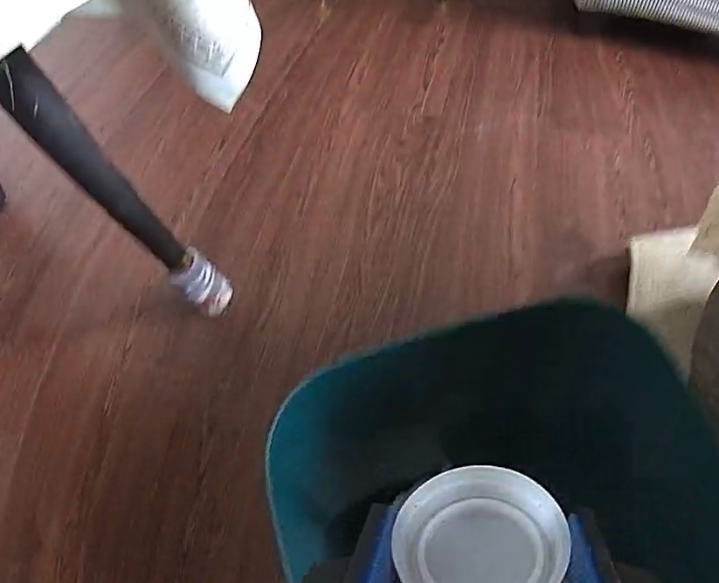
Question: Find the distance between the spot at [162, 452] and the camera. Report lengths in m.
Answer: roughly 0.558 m

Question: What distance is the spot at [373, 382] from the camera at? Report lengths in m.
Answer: roughly 0.293 m

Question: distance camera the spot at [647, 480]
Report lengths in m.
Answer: roughly 0.294 m

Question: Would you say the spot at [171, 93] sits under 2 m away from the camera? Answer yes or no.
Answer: yes

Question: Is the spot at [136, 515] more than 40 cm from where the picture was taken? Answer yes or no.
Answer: yes

